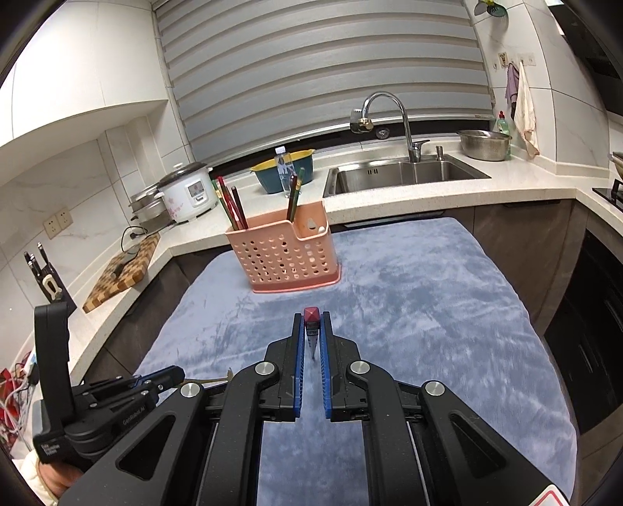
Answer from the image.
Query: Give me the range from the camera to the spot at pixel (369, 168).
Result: Close to 100.7 centimetres.
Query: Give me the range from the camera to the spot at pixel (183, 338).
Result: Close to 41.7 centimetres.
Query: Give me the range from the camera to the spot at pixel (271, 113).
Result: Close to 101.3 centimetres.
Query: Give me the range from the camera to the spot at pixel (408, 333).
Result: Close to 29.9 centimetres.
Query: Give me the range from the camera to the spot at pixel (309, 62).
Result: Close to 84.8 centimetres.
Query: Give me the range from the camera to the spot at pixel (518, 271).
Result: Close to 65.2 centimetres.
